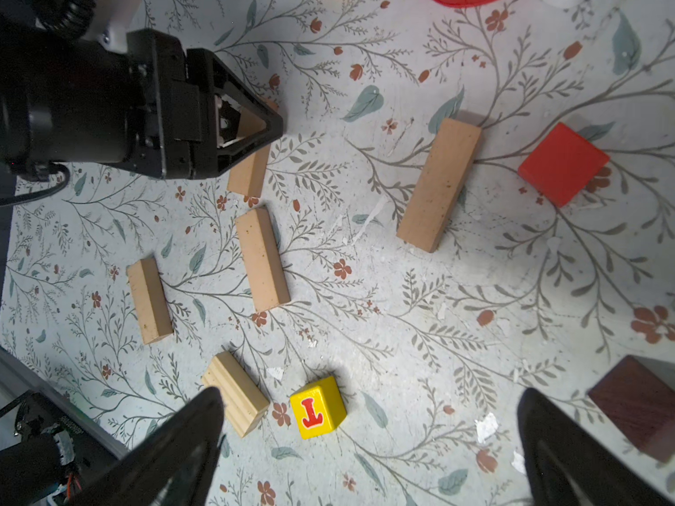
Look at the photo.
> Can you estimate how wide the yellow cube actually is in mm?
35 mm
